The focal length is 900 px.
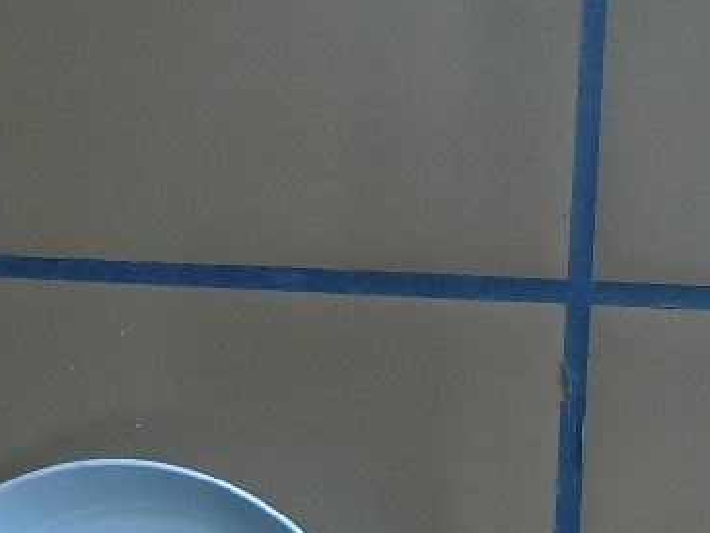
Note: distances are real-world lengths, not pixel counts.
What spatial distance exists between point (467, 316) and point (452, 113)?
8.7 cm

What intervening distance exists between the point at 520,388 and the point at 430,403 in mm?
38

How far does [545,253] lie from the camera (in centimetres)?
37.3

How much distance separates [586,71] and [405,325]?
13.3 cm

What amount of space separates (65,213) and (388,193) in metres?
0.14

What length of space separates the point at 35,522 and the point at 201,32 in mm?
220

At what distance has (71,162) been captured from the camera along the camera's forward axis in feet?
1.36

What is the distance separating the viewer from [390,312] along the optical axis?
38.2 cm

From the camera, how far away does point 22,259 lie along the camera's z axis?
1.359 feet

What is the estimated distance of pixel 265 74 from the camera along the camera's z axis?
0.40m

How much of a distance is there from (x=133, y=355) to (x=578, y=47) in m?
0.23

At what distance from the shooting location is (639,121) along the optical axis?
0.37 m

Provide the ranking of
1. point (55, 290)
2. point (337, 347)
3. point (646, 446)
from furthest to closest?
1. point (55, 290)
2. point (337, 347)
3. point (646, 446)

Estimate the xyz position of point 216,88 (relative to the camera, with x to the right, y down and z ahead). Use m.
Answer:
(-0.059, -0.077, 0.407)

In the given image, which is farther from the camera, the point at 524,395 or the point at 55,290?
the point at 55,290

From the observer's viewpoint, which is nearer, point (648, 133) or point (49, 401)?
point (648, 133)

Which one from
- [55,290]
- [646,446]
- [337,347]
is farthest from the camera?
[55,290]

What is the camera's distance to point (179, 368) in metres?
0.40

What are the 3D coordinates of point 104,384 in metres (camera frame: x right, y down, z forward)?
(-0.108, 0.052, 0.402)

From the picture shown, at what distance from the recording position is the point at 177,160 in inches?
16.00

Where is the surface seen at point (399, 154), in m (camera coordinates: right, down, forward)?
(0.019, -0.048, 0.389)

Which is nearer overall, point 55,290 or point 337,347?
point 337,347

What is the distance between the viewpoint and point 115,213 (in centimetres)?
40.9
